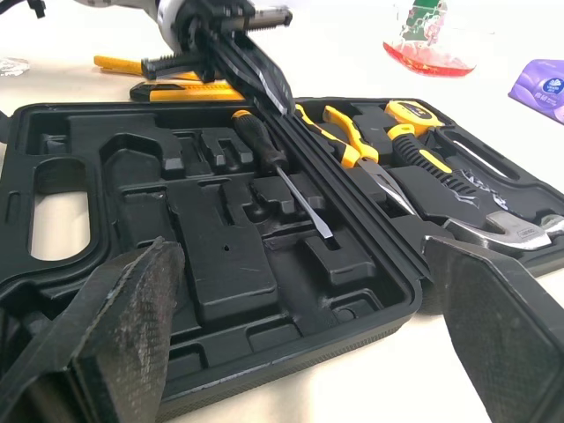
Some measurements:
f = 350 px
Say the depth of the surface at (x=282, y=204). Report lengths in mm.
212 millimetres from the camera.
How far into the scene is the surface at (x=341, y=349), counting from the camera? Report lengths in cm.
Around 14.8 centimetres.
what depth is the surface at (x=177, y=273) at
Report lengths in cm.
It's roughly 10.1 centimetres from the lens.
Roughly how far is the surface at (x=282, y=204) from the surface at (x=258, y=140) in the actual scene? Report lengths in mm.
I'd say 74 millimetres.
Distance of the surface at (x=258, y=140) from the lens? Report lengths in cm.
26.4 centimetres, roughly.
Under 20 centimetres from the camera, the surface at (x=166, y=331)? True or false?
true
